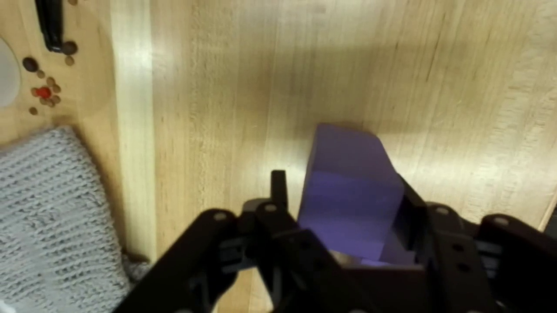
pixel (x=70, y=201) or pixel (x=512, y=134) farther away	Pixel (x=70, y=201).
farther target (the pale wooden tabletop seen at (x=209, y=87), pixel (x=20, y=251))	Pixel (x=20, y=251).
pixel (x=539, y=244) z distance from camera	104 mm.
